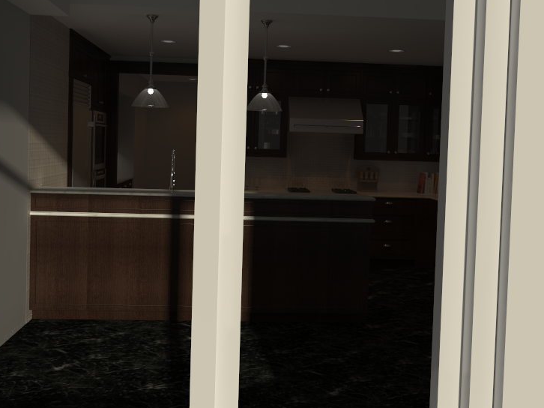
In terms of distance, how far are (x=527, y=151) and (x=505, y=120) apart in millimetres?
104

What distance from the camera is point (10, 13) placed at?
188 inches

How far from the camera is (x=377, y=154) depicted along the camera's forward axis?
860 cm

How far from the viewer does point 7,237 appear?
4907 millimetres

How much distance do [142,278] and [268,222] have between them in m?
1.15

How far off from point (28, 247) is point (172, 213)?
1191 millimetres

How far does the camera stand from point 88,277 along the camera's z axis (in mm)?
5533

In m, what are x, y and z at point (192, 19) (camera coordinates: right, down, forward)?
(-0.69, -1.62, 5.74)

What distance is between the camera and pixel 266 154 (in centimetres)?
852

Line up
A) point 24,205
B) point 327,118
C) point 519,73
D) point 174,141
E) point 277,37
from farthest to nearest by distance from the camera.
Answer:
1. point 174,141
2. point 327,118
3. point 277,37
4. point 24,205
5. point 519,73

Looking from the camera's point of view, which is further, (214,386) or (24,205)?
(24,205)

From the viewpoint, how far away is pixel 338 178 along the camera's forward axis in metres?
8.90

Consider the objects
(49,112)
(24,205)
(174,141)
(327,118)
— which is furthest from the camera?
(174,141)

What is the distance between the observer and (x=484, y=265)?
175cm

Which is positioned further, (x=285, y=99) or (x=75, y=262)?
(x=285, y=99)

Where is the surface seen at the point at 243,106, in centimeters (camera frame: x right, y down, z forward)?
(-7, -25, 172)

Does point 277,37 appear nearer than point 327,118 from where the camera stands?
Yes

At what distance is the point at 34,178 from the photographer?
18.0ft

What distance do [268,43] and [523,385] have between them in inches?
228

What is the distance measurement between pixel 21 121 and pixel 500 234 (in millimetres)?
4279

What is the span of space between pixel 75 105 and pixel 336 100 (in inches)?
130

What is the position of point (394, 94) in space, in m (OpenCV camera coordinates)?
(1.60, -1.43, 8.54)

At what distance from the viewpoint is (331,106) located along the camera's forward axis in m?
8.40
